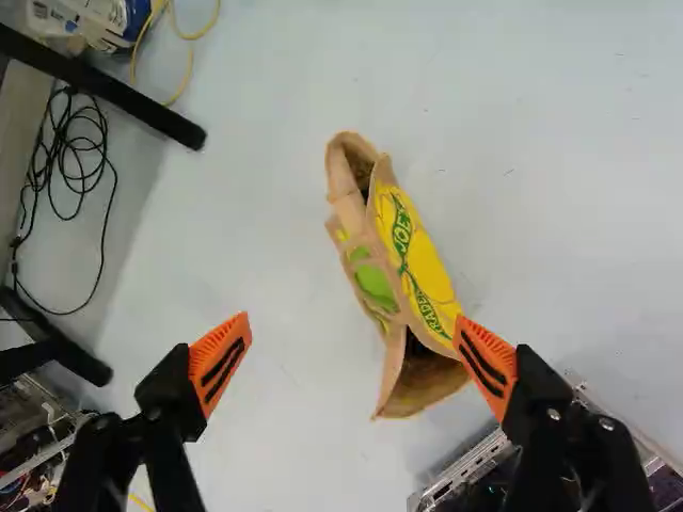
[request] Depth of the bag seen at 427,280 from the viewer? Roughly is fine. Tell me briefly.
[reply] 52 centimeters, roughly.
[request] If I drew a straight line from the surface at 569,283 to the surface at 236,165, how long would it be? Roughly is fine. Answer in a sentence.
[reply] My estimate is 94 centimeters.
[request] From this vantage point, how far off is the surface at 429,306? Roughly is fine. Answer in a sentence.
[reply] I'd say 49 centimeters.
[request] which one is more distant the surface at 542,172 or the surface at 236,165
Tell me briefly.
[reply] The surface at 236,165.
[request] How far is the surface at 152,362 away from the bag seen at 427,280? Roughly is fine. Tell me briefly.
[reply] Looks like 93 centimeters.
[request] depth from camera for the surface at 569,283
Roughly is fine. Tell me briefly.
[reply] Estimated at 63 centimeters.
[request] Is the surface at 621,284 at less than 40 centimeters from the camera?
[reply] nope
